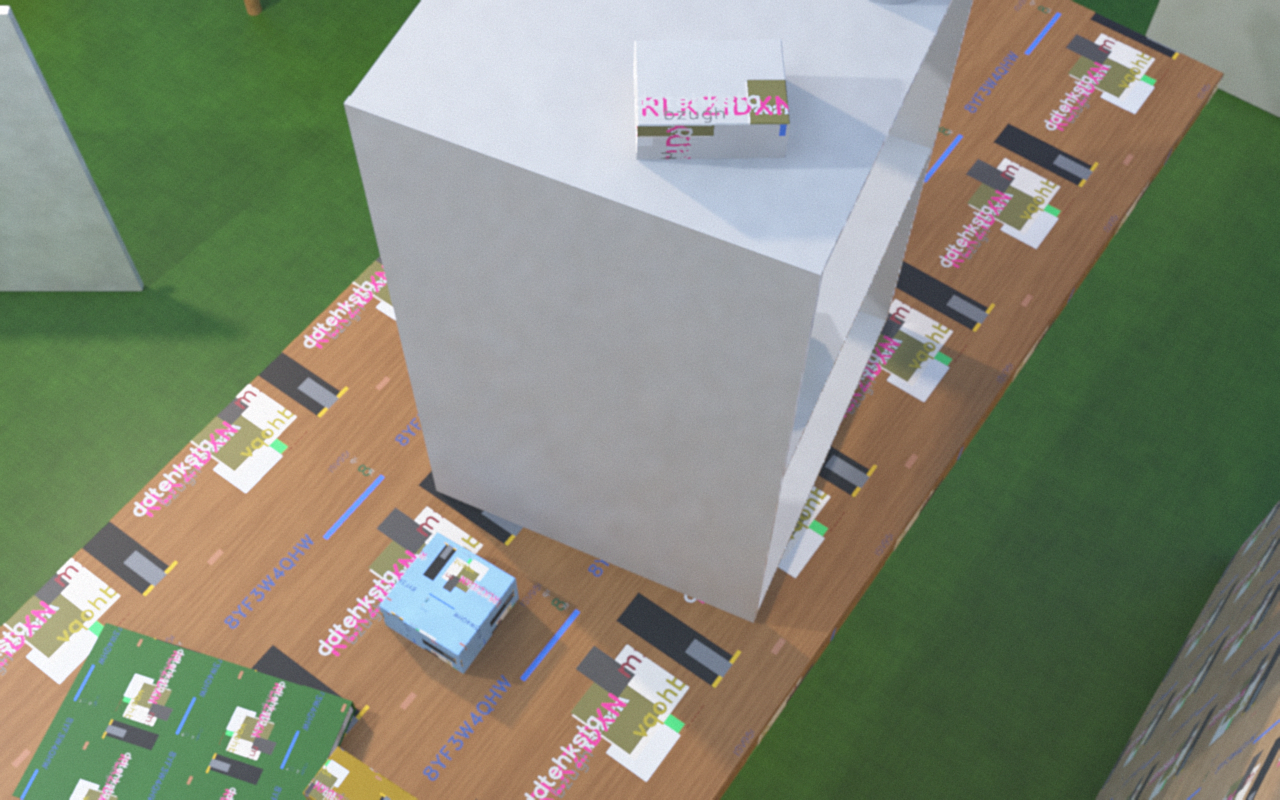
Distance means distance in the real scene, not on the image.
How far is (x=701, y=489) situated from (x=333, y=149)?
1766mm

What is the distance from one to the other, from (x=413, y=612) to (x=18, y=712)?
0.346m

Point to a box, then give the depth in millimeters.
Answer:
(710, 99), 874 millimeters

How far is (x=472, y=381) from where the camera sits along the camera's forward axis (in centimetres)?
114.5

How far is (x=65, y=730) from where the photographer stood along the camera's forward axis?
3.987ft

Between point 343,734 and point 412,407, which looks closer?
point 343,734

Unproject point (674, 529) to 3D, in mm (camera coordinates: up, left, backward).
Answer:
(-107, -28, -1205)

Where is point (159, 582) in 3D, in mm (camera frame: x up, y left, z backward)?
(-163, 429, -1306)

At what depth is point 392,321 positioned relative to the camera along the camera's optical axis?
145.4 cm

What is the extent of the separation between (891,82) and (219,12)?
225.6cm

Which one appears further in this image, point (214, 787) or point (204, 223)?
point (204, 223)

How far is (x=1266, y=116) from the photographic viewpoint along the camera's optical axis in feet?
9.042

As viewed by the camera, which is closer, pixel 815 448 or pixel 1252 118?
pixel 815 448

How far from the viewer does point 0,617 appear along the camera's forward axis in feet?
7.266

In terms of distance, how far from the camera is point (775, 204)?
87.3 cm

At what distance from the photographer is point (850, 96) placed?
918 mm

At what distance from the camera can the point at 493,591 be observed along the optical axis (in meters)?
1.257

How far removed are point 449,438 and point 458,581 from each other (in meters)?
0.124
